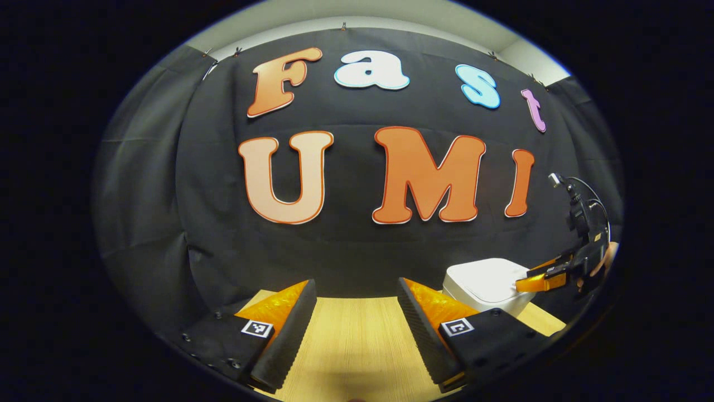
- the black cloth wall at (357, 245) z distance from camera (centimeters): 52.3
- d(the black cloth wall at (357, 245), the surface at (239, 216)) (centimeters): 40.4
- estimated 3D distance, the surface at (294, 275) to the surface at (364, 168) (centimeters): 46.8
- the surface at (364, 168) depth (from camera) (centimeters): 46.2
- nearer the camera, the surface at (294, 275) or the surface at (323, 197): surface at (323, 197)
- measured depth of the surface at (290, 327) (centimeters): 7.1
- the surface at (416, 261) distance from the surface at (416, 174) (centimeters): 31.9
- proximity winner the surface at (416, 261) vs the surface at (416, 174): surface at (416, 174)
